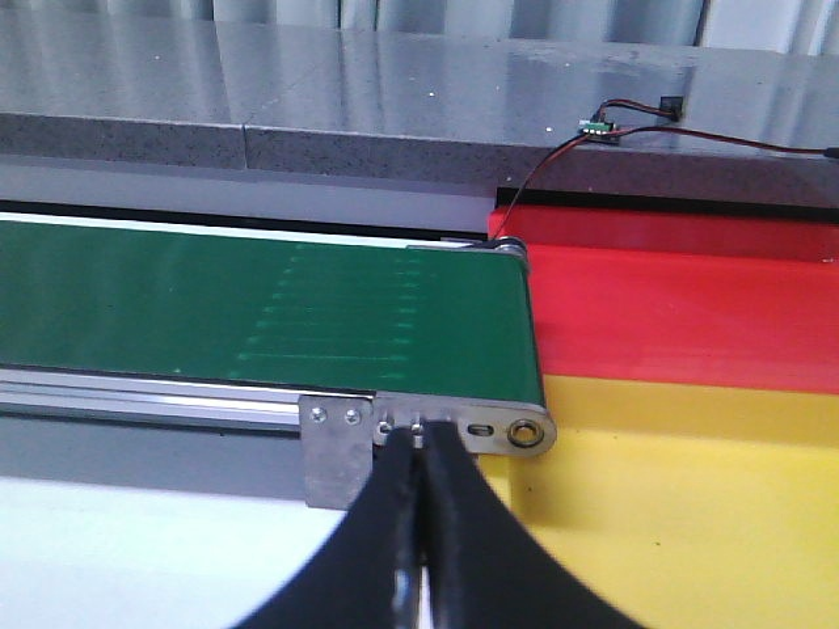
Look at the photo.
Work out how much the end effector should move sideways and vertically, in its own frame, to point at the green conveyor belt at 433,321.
right: 0.2in / down: 2.4in
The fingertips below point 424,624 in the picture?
nope
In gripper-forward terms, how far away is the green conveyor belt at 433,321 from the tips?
8.7in
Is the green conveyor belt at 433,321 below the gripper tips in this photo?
nope
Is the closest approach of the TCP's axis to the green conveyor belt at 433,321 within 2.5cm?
nope
